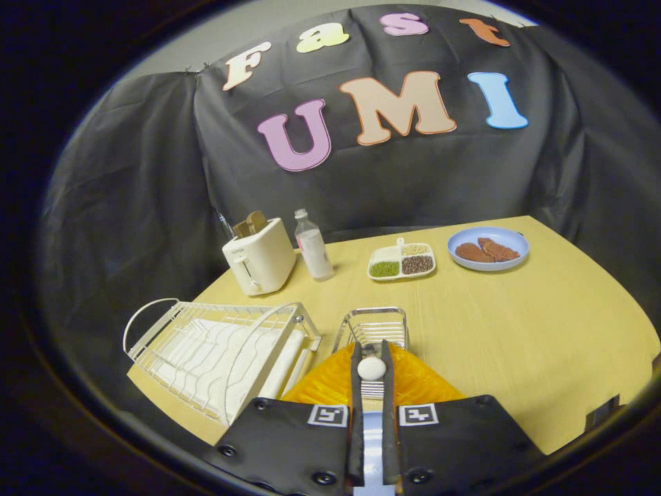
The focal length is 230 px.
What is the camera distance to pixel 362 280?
0.499 meters

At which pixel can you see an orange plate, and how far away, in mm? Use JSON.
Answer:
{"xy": [425, 387], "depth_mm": 77}

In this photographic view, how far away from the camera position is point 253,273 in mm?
551

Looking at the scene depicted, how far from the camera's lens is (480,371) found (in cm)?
19.2

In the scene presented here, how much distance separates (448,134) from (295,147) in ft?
1.800

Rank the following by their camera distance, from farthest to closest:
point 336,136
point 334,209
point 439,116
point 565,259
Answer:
point 334,209, point 336,136, point 439,116, point 565,259

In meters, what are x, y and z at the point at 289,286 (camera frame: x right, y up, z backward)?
(-0.111, -0.116, -0.584)

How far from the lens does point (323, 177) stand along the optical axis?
2.608 feet

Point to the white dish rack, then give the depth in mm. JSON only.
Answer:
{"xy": [218, 352], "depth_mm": 359}

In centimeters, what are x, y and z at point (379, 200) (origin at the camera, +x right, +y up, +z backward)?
(16.7, 19.7, -77.3)

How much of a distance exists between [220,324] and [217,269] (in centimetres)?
63.3

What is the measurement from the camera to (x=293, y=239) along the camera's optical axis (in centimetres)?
95.5

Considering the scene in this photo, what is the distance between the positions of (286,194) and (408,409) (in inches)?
35.34

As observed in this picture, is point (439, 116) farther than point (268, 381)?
Yes

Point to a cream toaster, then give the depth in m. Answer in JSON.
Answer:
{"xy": [259, 258], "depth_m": 0.542}

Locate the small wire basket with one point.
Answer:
(374, 323)

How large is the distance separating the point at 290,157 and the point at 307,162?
0.254 feet

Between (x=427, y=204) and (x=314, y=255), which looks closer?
(x=314, y=255)

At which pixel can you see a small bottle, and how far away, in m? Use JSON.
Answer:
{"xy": [311, 245], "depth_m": 0.531}

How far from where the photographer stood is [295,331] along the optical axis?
352 millimetres

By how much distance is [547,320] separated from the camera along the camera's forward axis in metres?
0.199

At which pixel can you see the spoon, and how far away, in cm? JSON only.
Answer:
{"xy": [370, 368], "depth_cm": 9.6}

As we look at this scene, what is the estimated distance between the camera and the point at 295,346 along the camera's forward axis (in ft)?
1.033
